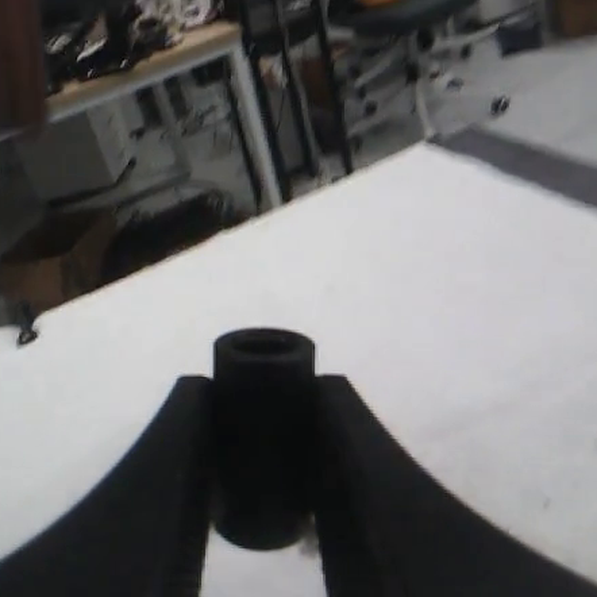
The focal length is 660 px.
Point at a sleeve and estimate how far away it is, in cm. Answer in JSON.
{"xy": [261, 462], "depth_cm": 10.5}
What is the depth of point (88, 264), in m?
2.139
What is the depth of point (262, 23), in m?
2.123
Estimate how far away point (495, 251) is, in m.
0.611
